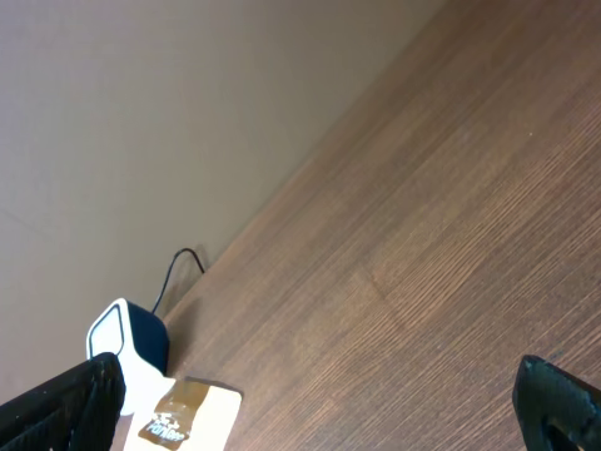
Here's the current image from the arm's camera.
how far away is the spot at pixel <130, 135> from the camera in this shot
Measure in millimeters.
I'd say 557 mm.
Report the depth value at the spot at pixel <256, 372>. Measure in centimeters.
Estimated at 38.6 cm.
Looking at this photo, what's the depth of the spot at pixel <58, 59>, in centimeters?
Looks like 50.7 cm.
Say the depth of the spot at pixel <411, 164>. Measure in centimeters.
It's 40.1 cm away.
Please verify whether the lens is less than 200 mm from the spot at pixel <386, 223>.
no
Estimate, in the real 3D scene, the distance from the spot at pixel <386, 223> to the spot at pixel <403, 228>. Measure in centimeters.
I'd say 2.7 cm.
